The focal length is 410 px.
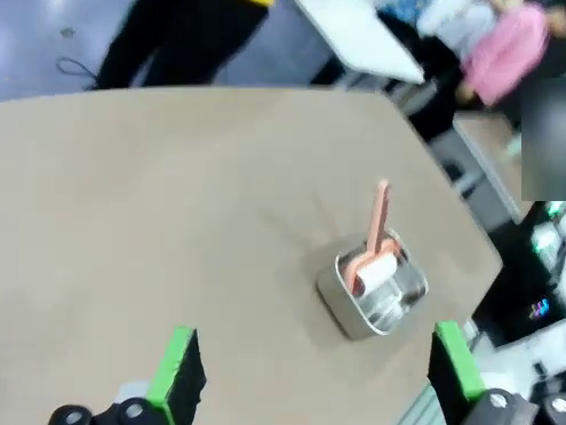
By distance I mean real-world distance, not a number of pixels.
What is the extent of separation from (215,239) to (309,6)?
0.990m

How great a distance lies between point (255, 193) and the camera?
0.596 m

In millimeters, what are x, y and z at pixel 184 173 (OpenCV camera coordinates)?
(-130, -52, 538)

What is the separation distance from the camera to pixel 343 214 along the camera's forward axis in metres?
0.693

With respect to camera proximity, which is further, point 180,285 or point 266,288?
point 266,288

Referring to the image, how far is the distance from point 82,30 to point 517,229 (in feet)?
7.601

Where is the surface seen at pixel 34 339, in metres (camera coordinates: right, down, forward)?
(-0.231, 0.116, 0.325)

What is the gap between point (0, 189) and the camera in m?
0.372

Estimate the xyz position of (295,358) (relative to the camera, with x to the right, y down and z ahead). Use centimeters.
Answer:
(1.4, 17.7, 48.5)

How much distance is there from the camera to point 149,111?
1.823 ft

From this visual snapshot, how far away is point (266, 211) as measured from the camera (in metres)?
0.590

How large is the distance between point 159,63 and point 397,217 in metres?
0.721

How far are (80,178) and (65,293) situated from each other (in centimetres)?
13.9

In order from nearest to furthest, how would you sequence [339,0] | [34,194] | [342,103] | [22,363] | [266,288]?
[22,363], [34,194], [266,288], [342,103], [339,0]

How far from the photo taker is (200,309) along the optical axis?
1.470 feet

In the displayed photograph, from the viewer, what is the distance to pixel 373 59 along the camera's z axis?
4.162ft

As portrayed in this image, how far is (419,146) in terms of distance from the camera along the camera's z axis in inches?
41.64

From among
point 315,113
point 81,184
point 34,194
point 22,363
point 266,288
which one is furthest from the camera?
point 315,113

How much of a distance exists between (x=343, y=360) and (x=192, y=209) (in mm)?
278

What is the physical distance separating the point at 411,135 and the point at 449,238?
1.062 ft

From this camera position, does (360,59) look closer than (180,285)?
No

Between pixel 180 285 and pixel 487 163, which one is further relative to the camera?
pixel 487 163

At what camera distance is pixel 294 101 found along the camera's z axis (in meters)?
0.796
